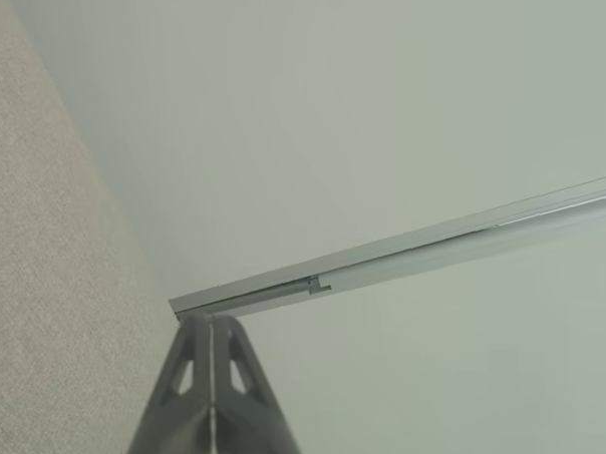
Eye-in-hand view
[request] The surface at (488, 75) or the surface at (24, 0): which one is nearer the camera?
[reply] The nearer one is the surface at (24, 0).
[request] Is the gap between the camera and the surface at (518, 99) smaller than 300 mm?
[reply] No
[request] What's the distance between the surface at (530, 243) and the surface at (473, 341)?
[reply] Roughly 178 mm.
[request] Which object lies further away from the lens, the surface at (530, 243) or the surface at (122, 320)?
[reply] The surface at (530, 243), I'd say.
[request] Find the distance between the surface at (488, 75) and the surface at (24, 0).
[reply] I get 555 mm.
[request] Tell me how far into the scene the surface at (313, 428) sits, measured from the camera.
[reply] I'd estimate 880 mm.
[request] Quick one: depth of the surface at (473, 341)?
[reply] 820 mm.
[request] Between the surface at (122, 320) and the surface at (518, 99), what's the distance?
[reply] ~562 mm
